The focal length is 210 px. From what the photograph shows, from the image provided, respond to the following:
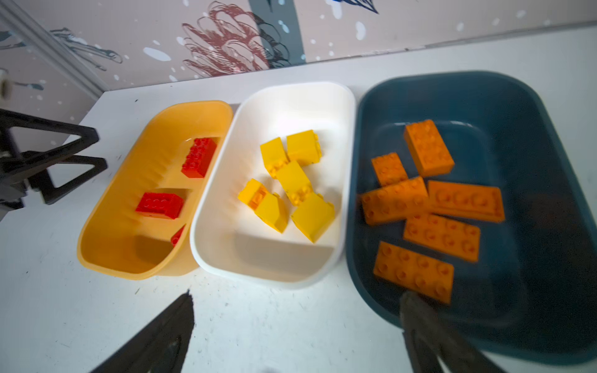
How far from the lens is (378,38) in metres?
0.392

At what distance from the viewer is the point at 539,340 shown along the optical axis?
0.142 meters

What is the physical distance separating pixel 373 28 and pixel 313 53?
0.120 metres

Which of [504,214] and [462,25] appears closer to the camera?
[504,214]

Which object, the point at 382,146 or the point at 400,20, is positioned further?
the point at 400,20

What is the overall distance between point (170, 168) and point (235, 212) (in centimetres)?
17.6

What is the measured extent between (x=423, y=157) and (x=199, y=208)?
264mm

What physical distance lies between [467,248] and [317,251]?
14.6cm

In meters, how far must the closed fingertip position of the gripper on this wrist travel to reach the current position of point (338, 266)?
0.150

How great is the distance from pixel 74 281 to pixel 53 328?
0.182ft

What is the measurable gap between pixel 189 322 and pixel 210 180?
0.179m

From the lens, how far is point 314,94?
29.2cm

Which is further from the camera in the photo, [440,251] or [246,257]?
[246,257]

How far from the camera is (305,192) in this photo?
0.839ft

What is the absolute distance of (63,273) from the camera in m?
0.326

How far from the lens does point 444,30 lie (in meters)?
0.364

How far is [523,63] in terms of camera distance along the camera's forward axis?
0.293m

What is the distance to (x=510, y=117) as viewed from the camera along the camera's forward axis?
0.215m

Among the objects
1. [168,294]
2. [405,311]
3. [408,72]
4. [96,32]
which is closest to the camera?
[405,311]

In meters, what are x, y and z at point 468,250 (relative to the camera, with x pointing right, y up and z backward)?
(0.163, -0.058, -0.198)

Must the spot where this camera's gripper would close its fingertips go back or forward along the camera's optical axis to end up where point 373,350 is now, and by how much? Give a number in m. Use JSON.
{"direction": "forward", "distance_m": 0.097}

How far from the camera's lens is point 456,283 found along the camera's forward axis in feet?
0.648

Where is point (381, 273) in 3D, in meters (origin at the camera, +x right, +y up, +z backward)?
(0.082, -0.079, -0.200)

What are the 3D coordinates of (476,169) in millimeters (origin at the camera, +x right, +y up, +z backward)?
(206, 16, -239)

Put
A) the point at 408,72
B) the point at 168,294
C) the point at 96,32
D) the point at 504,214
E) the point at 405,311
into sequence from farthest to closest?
the point at 96,32 → the point at 408,72 → the point at 168,294 → the point at 504,214 → the point at 405,311

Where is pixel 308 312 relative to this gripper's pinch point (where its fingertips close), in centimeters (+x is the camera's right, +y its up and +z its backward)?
(1.2, -7.5, -12.4)

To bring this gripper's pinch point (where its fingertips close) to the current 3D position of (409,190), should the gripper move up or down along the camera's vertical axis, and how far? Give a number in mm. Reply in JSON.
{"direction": "up", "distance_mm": 45}
